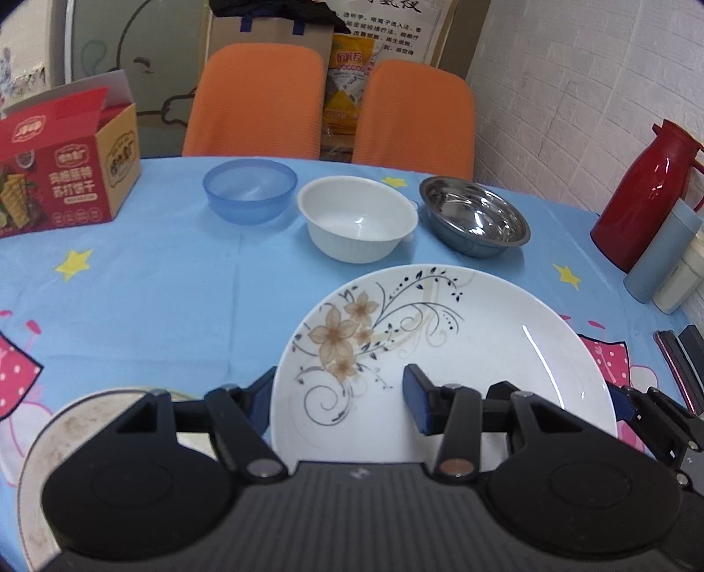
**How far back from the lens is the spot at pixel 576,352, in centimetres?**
around 16.0 centimetres

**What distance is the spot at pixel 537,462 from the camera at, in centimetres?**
around 5.6 centimetres

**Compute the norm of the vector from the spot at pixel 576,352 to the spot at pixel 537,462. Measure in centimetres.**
around 13.5 centimetres

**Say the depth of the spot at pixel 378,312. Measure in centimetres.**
around 17.8 centimetres

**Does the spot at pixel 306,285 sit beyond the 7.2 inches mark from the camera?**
yep

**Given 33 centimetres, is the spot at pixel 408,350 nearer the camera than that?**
yep

